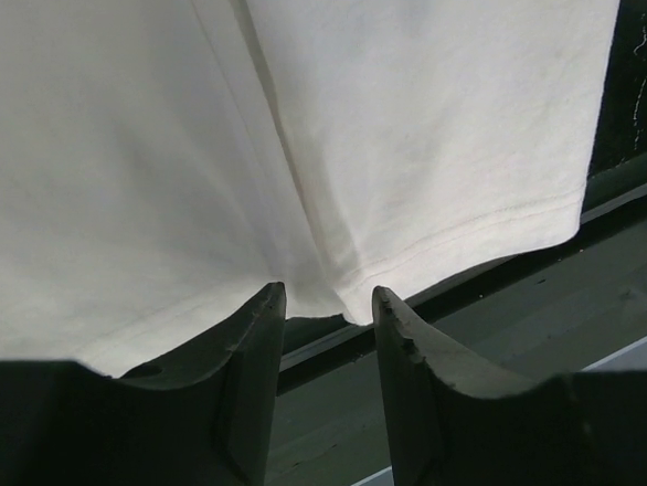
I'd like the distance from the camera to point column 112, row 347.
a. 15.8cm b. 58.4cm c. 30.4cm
a.
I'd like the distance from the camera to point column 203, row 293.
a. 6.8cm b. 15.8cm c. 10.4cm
b.
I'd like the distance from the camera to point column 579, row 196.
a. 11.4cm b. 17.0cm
b.
